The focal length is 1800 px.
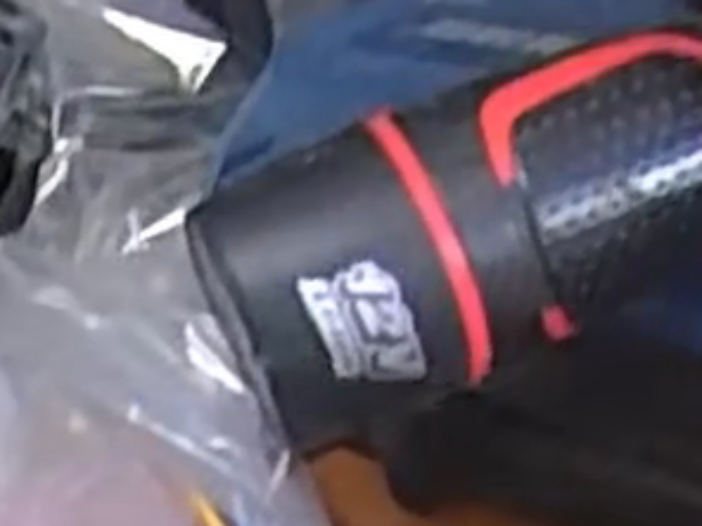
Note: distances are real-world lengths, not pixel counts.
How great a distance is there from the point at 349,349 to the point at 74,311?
145 millimetres

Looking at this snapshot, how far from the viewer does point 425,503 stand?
44.9cm

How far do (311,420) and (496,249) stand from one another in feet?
0.150

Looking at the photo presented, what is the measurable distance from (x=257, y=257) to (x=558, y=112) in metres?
0.058

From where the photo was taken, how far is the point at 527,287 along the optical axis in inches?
12.43

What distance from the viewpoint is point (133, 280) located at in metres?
0.500

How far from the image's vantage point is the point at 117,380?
1.432 ft

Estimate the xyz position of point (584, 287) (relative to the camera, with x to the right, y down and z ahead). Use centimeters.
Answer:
(4.1, 0.4, 31.5)

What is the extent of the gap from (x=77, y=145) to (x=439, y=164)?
22.5 centimetres

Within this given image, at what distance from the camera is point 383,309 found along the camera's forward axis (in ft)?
0.997

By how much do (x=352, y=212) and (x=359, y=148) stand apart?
11 millimetres

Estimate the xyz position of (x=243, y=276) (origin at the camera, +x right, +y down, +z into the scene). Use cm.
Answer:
(-1.8, 0.2, 31.0)

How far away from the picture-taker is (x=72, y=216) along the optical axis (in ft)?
1.725

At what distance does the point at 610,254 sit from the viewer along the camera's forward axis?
12.32 inches

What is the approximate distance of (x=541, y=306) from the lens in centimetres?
31.8

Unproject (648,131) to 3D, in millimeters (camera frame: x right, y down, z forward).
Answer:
(52, -23, 315)

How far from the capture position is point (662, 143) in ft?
1.036
